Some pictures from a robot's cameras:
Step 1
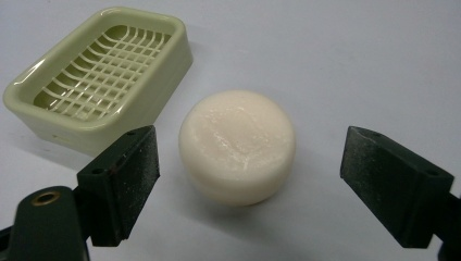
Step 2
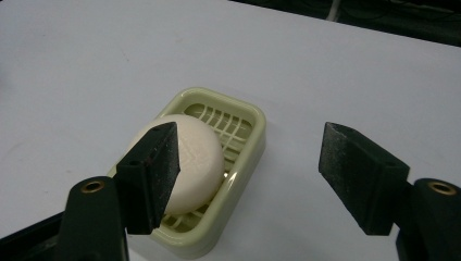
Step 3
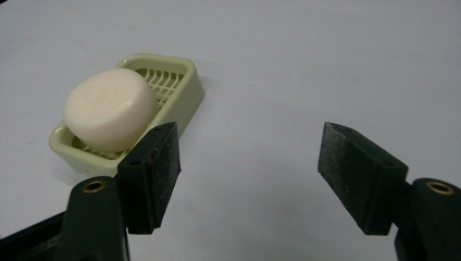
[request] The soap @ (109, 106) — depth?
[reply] 16.4 centimeters
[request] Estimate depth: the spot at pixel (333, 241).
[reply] 14.4 centimeters
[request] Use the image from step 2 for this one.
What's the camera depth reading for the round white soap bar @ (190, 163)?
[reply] 14.5 centimeters
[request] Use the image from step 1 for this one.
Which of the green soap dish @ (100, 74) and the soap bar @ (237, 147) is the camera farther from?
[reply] the green soap dish
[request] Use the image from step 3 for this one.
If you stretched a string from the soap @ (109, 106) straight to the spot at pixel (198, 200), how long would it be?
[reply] 9.1 centimeters
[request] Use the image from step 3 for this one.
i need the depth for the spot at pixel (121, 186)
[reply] 6.9 centimeters
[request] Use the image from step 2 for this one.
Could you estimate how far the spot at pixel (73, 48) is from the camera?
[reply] 32.0 centimeters
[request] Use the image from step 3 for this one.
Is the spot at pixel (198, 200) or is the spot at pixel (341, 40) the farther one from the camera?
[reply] the spot at pixel (341, 40)
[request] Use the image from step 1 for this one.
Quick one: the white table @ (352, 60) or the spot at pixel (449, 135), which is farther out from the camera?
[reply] the white table @ (352, 60)
